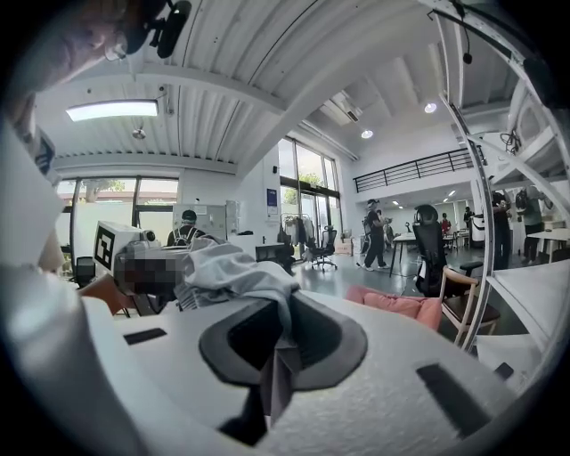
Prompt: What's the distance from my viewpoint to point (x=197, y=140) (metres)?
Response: 1.82 m

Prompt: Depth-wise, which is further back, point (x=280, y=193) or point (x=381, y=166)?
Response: Point (x=381, y=166)

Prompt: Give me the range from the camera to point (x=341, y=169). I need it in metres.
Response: 5.81 m

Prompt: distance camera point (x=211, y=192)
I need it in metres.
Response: 2.58 m

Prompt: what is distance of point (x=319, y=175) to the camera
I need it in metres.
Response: 5.33 m

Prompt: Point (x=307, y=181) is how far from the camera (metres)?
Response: 4.81 m

